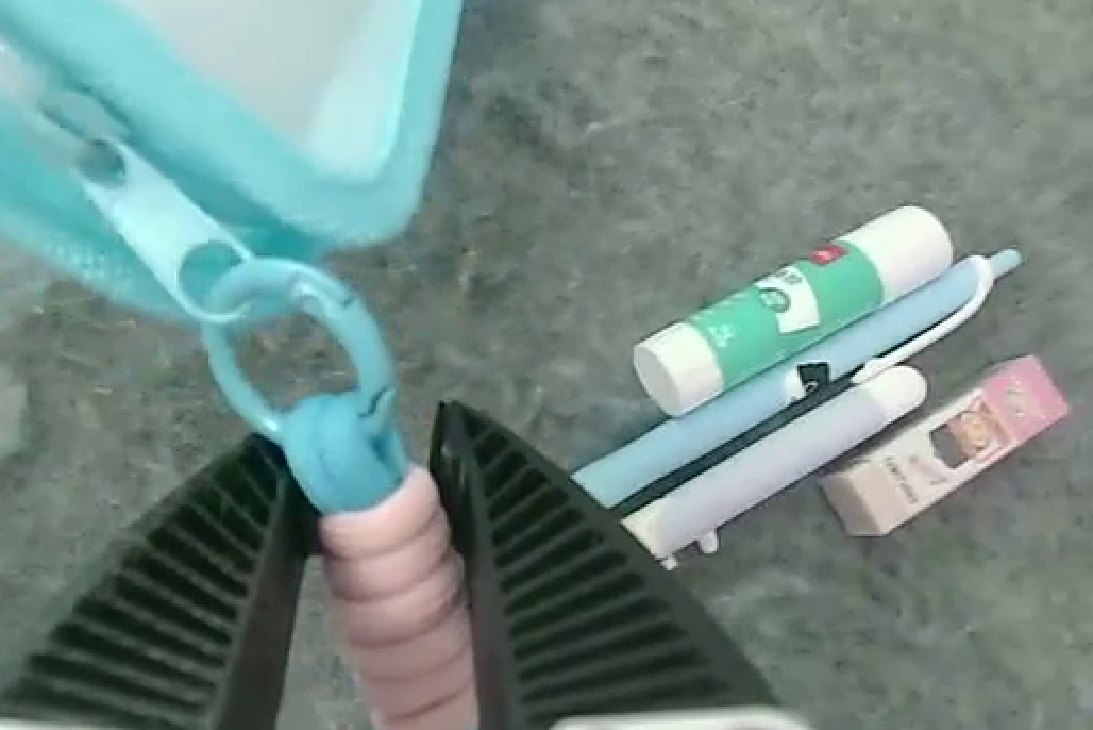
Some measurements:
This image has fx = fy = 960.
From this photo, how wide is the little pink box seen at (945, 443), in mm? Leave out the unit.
17
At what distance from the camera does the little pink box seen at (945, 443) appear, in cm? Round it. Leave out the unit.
23
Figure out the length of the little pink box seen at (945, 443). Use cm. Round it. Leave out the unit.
6
